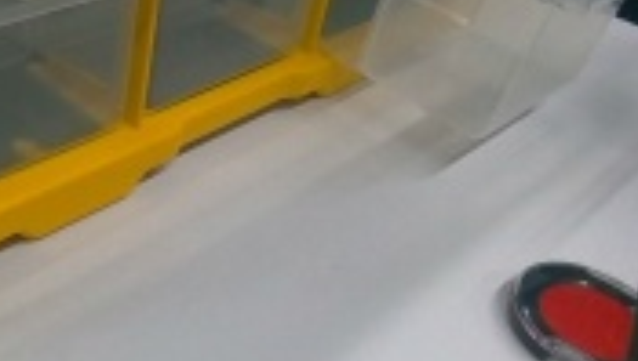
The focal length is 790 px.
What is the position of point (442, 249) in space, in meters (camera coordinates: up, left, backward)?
(-0.030, -0.050, -0.352)

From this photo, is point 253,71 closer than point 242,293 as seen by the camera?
No

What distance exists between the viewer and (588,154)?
0.448 metres

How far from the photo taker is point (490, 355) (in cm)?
30.7

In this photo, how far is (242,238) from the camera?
0.324 metres

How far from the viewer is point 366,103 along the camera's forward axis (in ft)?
1.440

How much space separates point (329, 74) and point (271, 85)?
0.043 meters

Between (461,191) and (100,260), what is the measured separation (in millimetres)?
179

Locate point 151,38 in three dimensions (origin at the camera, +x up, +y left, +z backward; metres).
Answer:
(0.054, 0.064, -0.301)

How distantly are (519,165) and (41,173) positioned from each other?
242 millimetres

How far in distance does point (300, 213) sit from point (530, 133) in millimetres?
163

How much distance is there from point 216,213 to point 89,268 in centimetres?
6.5

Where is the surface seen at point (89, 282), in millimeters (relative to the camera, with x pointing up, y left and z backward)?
(-37, 84, -281)

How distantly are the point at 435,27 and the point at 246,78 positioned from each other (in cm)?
8.7

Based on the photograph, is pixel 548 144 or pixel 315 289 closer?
pixel 315 289

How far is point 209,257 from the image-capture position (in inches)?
12.17

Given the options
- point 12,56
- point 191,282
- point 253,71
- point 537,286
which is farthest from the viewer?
point 253,71

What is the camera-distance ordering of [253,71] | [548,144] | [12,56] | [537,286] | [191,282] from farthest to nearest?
[548,144]
[253,71]
[537,286]
[191,282]
[12,56]

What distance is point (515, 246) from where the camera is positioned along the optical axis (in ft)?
1.202

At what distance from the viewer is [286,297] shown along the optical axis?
30.3 cm

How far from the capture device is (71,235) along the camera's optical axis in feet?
0.978

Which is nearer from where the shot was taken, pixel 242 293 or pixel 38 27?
pixel 38 27

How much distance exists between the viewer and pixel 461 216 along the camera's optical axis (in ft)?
1.230
